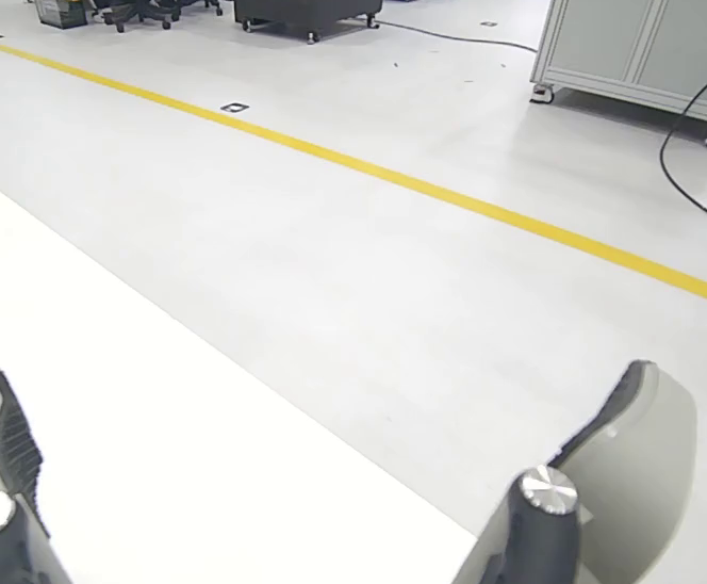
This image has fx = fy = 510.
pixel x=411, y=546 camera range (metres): 0.3
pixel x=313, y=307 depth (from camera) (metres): 1.4
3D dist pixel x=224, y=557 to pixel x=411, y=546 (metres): 0.1
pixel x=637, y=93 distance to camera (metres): 2.4
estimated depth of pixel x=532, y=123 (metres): 2.6
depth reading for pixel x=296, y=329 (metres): 1.3
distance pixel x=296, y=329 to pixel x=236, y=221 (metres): 0.6
